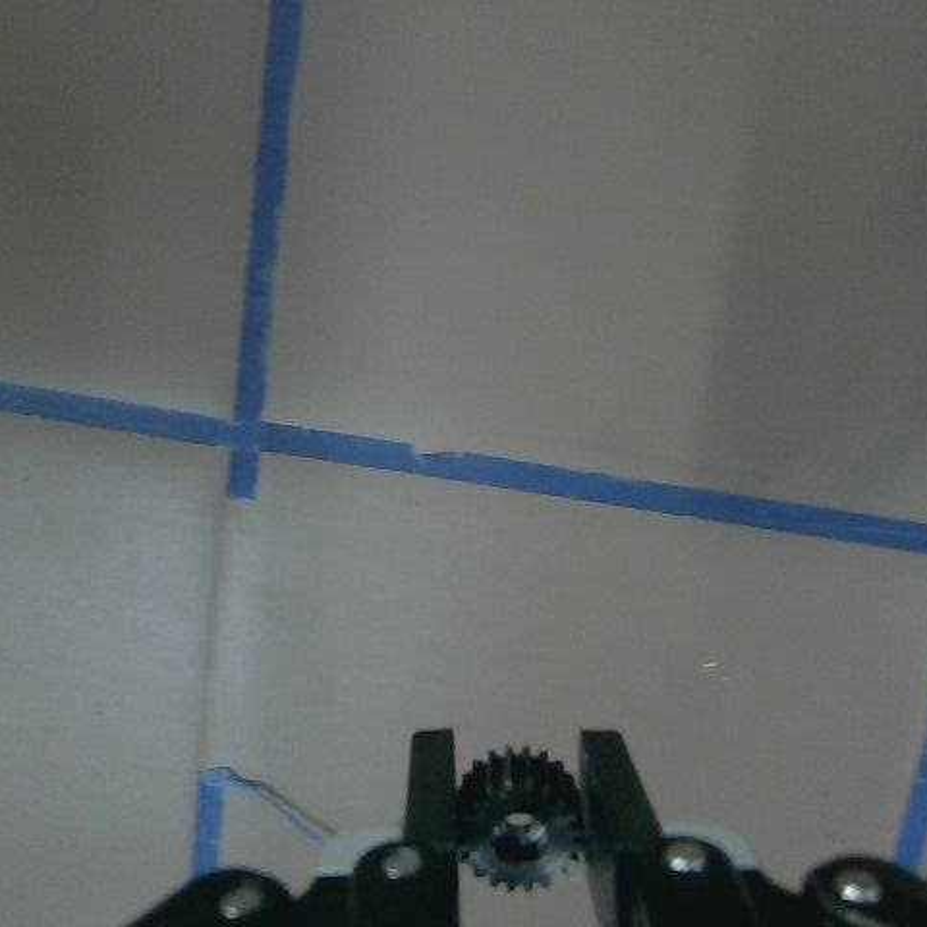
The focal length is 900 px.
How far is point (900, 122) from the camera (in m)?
0.265
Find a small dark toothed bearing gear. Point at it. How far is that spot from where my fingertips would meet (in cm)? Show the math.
Where the fingertips would meet: at (516, 786), depth ≈ 16.0 cm
Small dark toothed bearing gear: at (516, 796), depth ≈ 13.4 cm
Ahead = object depth − fingertip depth = 13.4 − 16.0 = -2.6 cm
Right of the fingertips ≈ -0.2 cm
Down from the fingertips ≈ -0.8 cm
Total distance = √(ahead² + right² + down²) = √((-2.6)² + (-0.2)² + (-0.8)²) = 2.7 cm
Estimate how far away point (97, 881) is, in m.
0.338
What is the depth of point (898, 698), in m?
0.305
